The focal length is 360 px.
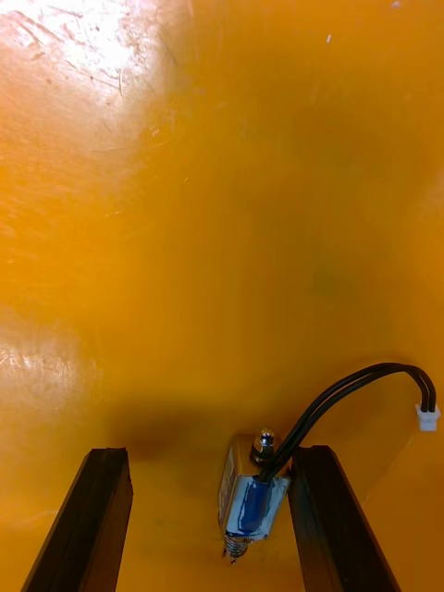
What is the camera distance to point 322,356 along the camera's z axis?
101 millimetres

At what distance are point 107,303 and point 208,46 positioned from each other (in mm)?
60

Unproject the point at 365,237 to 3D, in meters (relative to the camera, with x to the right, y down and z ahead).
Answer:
(0.037, -0.012, 0.088)

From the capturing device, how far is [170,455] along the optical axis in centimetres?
11.2

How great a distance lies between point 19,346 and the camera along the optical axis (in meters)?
0.092

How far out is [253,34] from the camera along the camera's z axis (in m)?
0.069

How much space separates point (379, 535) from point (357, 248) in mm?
103

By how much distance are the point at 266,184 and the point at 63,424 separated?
8.6 cm

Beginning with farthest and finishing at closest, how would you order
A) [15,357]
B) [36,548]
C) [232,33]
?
[36,548] > [15,357] > [232,33]

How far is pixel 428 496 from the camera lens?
4.48 inches

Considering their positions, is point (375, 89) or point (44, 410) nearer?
point (375, 89)

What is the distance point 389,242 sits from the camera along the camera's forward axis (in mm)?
89

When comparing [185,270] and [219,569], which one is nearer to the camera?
[185,270]

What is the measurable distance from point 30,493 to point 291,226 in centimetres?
11.4

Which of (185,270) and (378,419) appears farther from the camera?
(378,419)

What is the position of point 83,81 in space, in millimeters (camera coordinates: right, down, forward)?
(-25, -40, 70)

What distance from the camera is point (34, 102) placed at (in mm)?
71

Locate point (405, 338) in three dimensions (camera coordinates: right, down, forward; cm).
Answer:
(5.3, 1.4, 10.0)

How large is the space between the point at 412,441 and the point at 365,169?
0.295 ft

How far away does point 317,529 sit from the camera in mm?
81

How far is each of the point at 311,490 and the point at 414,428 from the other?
0.049 m

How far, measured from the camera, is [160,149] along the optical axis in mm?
76

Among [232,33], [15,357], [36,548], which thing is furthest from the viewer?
[36,548]
